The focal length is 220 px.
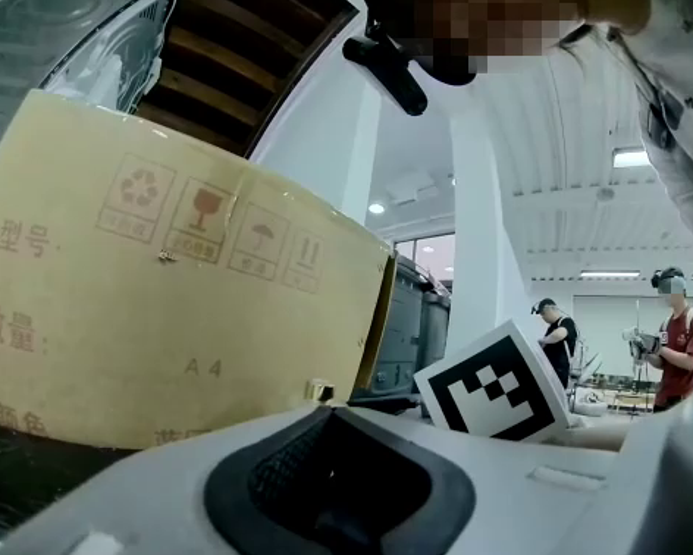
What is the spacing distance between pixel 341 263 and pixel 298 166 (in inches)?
32.15

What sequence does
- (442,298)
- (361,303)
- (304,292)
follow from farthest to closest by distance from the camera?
(442,298) → (361,303) → (304,292)

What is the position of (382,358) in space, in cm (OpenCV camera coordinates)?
(14.1, 31.0, 81.2)

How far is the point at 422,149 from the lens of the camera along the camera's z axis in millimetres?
4269

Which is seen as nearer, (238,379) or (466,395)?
(466,395)

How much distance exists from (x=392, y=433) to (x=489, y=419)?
0.062 m

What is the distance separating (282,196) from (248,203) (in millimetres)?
39

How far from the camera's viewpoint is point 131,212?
0.131m

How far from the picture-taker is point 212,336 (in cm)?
18.2

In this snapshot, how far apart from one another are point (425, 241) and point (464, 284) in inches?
237.83

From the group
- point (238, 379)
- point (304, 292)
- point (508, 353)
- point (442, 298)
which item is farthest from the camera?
point (442, 298)

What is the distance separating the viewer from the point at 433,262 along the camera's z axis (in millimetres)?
6308

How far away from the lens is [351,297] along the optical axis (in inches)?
12.28

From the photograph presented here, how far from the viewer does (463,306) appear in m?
1.081

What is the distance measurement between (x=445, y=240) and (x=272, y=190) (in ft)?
22.337

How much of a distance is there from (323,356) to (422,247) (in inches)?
274.82

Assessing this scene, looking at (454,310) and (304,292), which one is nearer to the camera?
(304,292)

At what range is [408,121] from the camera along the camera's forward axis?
3.695m

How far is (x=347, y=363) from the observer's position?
31.9 cm

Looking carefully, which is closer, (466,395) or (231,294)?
(466,395)

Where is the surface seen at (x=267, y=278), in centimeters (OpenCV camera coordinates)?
(-8.0, 0.0, 21.9)

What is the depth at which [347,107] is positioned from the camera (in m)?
0.770

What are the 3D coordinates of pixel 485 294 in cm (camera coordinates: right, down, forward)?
(69.0, 7.2, 101.9)
